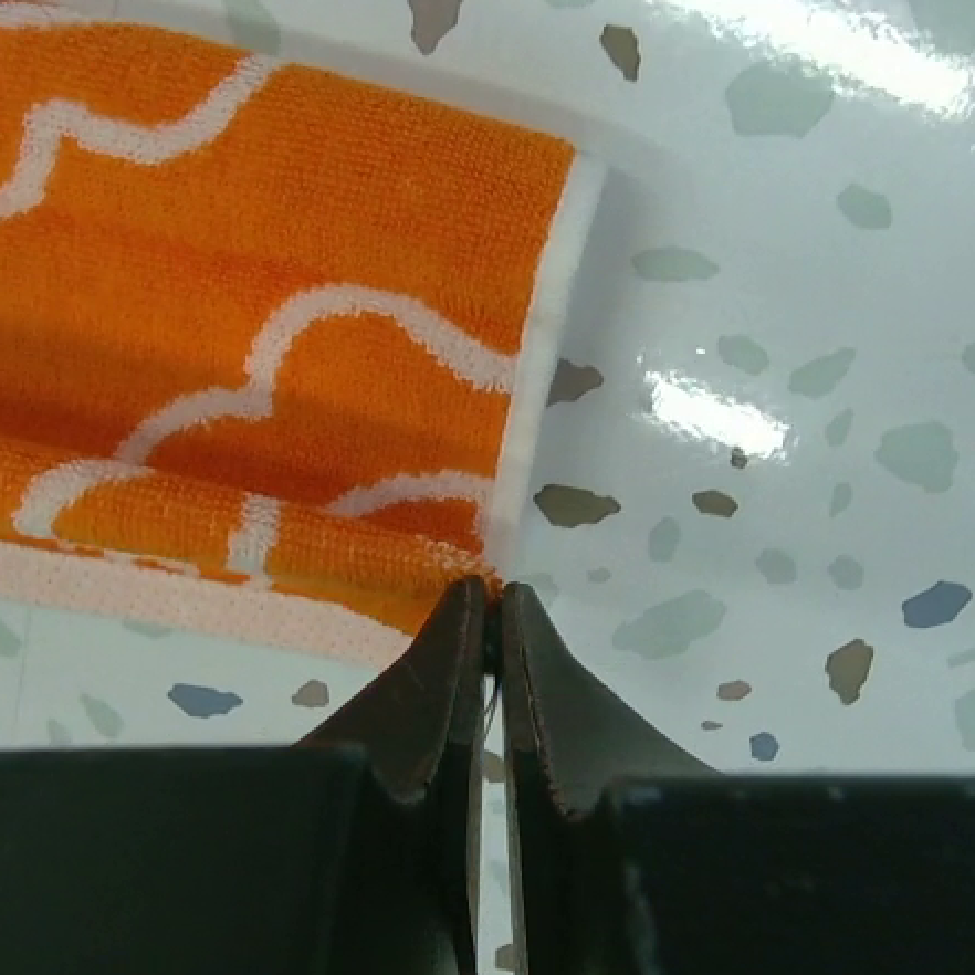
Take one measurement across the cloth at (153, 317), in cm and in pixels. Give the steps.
Real size ≈ 9.5 cm
Edges: (118, 562), (193, 41)
Size in the image = √((193 − 118)² + (562 − 41)²) = 526 px
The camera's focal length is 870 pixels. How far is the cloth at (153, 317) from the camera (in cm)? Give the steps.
Distance from the camera = focal length × real size ÷ size in the image = 870 × 9.5 ÷ 526 = 15.7 cm
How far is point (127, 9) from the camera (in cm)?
15.9
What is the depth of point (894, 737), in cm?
22.4
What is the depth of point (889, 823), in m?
0.032
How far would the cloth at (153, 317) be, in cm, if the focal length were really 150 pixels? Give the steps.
Distance from the camera = focal length × real size ÷ size in the image = 150 × 9.5 ÷ 526 = 2.7 cm
